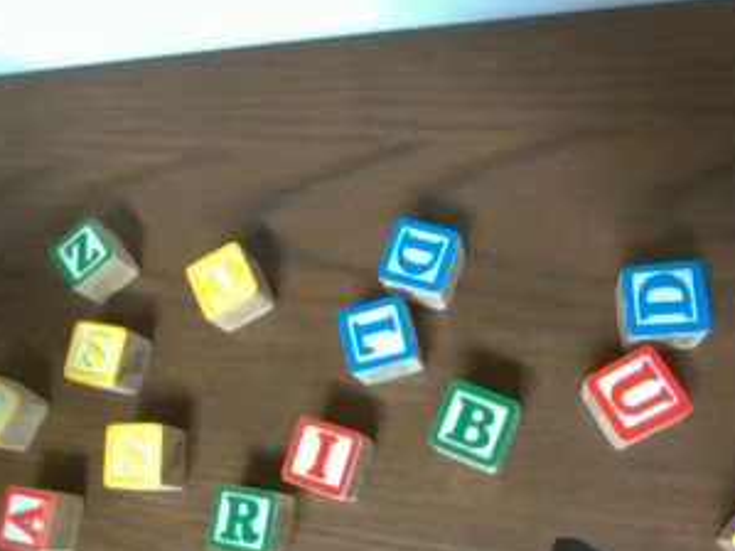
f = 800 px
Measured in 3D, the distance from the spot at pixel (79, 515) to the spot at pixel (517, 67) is 31.8 centimeters.
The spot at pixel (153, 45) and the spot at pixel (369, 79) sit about 13.0 centimeters from each other.
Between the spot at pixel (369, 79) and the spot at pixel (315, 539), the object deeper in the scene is the spot at pixel (369, 79).
